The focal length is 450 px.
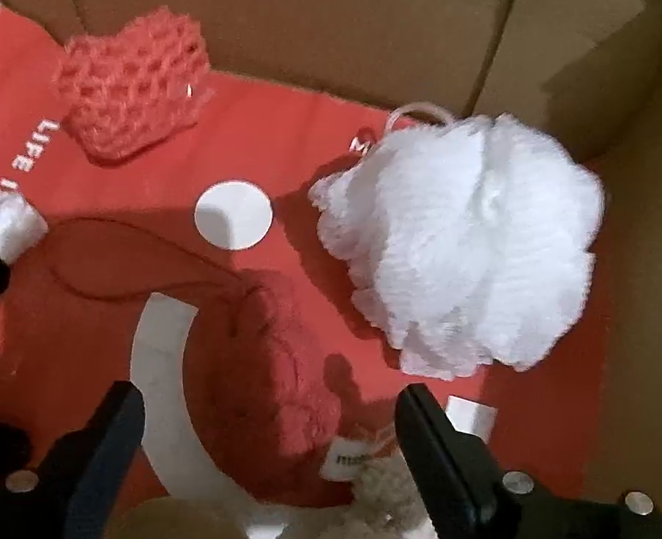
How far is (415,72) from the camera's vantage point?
0.181 m

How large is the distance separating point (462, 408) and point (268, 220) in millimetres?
105

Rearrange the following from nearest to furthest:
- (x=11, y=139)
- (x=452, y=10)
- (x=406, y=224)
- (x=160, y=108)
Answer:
(x=406, y=224) → (x=452, y=10) → (x=160, y=108) → (x=11, y=139)

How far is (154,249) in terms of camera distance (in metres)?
0.169

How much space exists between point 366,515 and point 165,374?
0.278 feet

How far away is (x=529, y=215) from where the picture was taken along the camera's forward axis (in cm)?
11.8

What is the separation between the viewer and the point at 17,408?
13.6 cm

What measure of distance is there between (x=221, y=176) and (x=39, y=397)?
0.118 metres

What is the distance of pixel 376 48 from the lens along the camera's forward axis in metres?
0.176

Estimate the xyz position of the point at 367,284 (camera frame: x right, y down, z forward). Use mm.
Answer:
(12, 5, 140)

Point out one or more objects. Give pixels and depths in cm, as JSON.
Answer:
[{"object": "coral knitted square", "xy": [132, 89], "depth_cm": 15.0}, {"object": "white bath pouf", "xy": [472, 246], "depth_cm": 12.0}, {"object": "dark red knitted ball", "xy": [271, 386], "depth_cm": 12.4}]

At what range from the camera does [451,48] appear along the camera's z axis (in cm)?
16.3

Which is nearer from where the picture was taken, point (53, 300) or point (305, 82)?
point (53, 300)

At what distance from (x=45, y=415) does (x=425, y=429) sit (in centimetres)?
13.4

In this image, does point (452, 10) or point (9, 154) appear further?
point (9, 154)

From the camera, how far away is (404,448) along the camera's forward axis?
0.354ft

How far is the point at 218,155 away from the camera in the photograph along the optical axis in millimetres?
190

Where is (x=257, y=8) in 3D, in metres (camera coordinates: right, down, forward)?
(-0.029, -0.114, 0.172)
